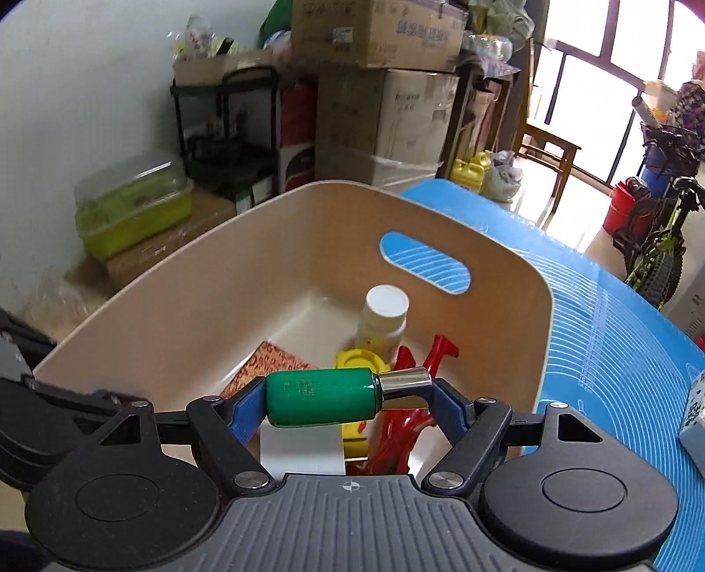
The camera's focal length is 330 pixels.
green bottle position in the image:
(324, 397)
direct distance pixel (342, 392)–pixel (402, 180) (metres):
0.96
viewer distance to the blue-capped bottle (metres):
Not in frame
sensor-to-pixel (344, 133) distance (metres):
0.82
